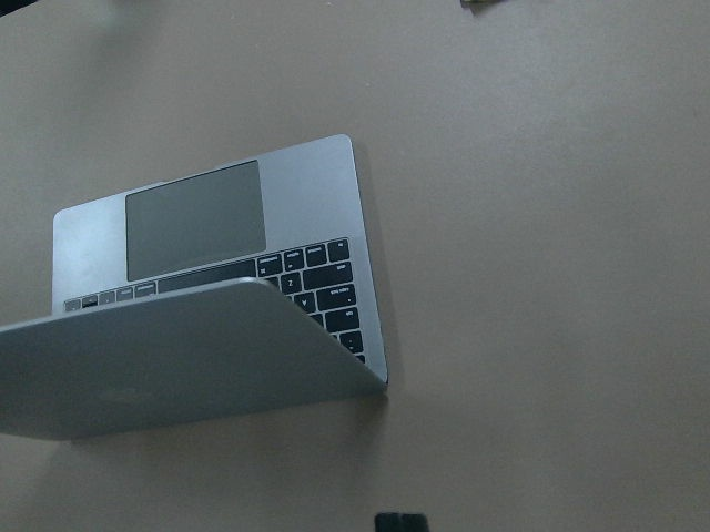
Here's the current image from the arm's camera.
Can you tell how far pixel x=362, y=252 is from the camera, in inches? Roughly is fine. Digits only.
16
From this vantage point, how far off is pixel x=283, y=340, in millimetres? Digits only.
260
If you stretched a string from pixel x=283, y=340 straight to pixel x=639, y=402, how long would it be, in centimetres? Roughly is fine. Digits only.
24
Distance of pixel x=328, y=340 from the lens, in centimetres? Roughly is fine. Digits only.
27
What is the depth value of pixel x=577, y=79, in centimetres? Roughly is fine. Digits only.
40
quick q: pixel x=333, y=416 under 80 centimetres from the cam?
Yes.
